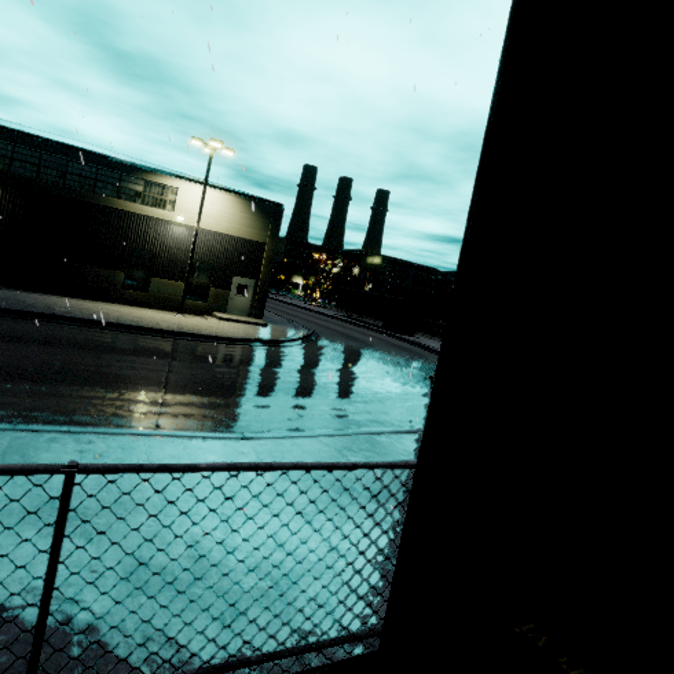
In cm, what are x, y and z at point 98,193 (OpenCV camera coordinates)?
(-1334, -802, 2343)

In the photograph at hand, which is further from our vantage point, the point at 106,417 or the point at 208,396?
the point at 208,396

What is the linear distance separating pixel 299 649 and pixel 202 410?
8277mm

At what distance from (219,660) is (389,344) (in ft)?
104

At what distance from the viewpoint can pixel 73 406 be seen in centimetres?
876

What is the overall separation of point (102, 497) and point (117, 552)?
111 centimetres

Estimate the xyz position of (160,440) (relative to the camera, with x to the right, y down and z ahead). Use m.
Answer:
(-2.98, 1.72, 7.46)

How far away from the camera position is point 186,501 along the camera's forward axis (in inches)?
230

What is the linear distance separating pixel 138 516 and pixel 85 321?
1415cm

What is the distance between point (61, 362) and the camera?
11.5 m

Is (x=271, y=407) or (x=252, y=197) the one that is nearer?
(x=271, y=407)

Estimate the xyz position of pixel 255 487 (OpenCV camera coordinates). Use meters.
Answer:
(-1.22, 2.18, 6.63)

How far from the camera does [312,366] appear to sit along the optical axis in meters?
18.9

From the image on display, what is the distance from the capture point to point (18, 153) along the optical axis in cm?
2143

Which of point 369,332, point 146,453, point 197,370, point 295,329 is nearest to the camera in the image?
point 146,453

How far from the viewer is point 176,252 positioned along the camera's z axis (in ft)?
84.7

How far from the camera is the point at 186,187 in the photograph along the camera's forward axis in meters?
25.3

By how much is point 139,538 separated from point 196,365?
1007cm

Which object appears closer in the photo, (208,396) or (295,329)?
(208,396)

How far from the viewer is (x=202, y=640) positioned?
384 cm

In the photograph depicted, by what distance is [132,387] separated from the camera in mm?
10799

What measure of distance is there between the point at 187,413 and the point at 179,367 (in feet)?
13.9

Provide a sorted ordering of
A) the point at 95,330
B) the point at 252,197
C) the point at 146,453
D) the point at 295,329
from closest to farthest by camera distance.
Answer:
the point at 146,453 < the point at 95,330 < the point at 252,197 < the point at 295,329
